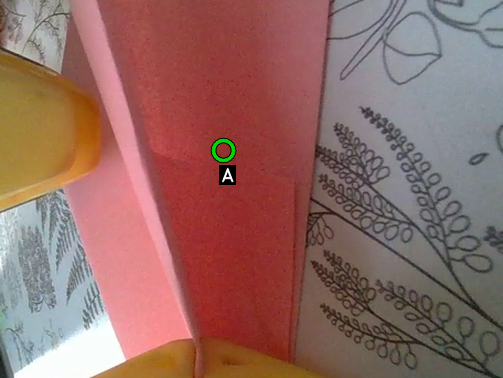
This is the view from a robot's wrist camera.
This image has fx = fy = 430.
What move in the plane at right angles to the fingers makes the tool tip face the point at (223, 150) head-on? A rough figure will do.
1 centimetre to the right and 4 centimetres up
